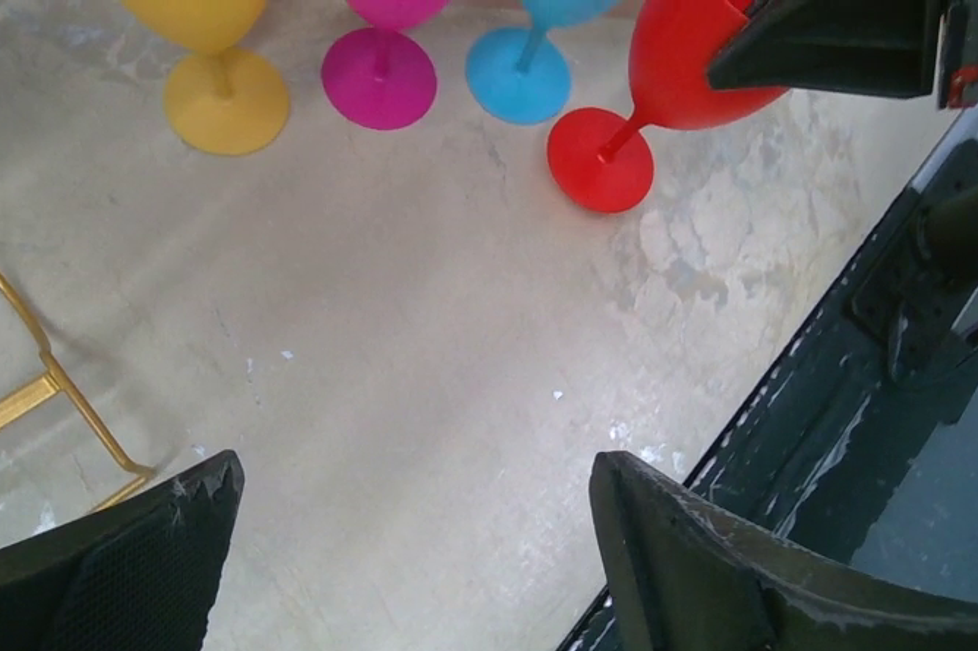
Prompt: If the red goblet at (601, 161) were slid straight toward the yellow goblet at (226, 94), would it move right or left across the image?
Response: Left

Prompt: Counting sideways only, which of the yellow goblet at (226, 94) or the red goblet at (601, 161) sits farther from the left side of the frame?
Response: The red goblet

